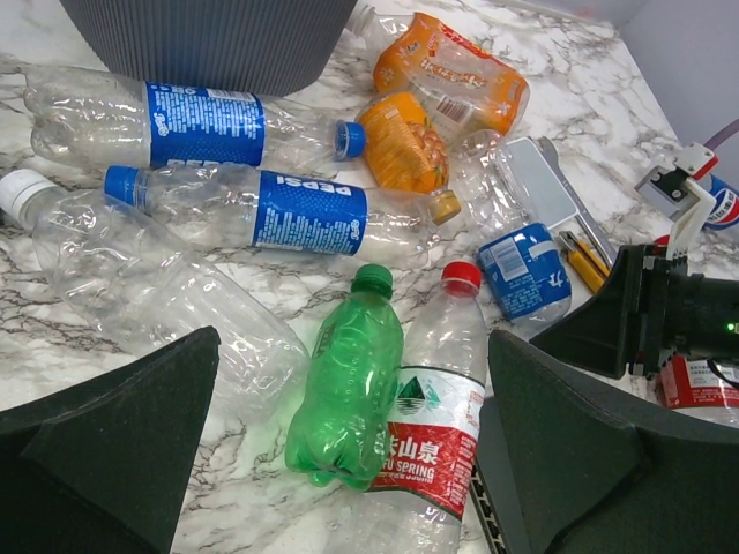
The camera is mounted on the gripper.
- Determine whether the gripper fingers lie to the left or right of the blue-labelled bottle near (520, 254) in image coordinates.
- Left
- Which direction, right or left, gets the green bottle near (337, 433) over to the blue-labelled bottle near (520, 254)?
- Right
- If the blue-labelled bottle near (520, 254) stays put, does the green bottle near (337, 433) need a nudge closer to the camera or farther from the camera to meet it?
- Farther
